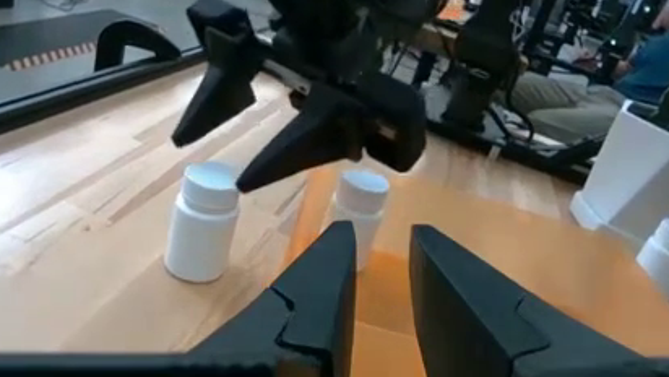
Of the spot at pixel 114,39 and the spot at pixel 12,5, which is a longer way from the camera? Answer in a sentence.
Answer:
The spot at pixel 12,5 lies farther out.
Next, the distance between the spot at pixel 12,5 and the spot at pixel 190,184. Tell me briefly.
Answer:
Roughly 153.7in in a straight line.
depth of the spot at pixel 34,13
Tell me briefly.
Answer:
Maybe 135.1in.
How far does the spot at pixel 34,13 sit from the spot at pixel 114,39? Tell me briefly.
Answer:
Just about 134.3in.
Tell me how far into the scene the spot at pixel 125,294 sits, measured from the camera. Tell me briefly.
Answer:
Somewhere near 12.3in.
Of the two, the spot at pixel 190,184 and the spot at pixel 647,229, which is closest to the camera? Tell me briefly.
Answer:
Looks like the spot at pixel 190,184.
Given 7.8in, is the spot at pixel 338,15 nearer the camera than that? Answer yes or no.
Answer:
No
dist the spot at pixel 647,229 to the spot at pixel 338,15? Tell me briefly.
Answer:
Around 16.6in.
